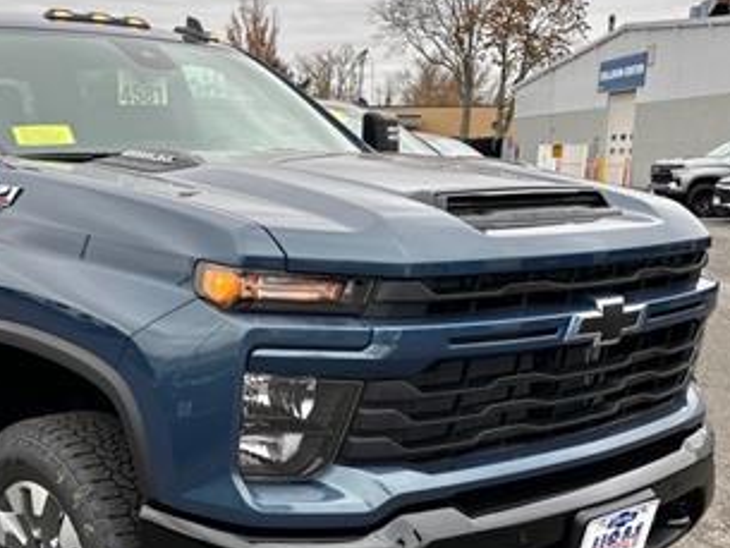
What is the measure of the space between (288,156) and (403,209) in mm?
1040

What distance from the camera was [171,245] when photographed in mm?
2478

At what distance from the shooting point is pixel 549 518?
2.63 meters

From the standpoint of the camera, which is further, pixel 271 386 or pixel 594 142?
pixel 594 142

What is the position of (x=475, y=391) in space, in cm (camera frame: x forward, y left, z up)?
(255, -24, -26)

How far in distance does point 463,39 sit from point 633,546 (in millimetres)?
63122

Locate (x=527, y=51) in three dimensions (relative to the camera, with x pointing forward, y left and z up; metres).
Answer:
(64.92, -8.58, 11.88)

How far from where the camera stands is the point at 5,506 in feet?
9.52

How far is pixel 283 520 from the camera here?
230 cm

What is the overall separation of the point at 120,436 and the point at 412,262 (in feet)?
2.85

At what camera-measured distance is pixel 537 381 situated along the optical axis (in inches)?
105

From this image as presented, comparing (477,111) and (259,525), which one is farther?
(477,111)

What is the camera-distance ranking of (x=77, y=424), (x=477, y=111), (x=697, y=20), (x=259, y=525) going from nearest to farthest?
1. (x=259, y=525)
2. (x=77, y=424)
3. (x=697, y=20)
4. (x=477, y=111)

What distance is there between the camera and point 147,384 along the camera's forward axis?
2.42 m

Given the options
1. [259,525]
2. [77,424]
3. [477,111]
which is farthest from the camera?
[477,111]

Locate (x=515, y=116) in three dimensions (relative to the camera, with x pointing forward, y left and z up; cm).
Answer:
(5694, -703, 743)

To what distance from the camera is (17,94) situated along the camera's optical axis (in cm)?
352

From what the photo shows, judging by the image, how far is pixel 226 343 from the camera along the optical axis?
2328 mm

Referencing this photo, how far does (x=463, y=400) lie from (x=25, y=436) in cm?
110

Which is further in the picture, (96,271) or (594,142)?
(594,142)

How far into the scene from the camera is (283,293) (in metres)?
2.36

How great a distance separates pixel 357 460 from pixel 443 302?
0.38 meters

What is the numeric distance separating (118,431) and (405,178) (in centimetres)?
100
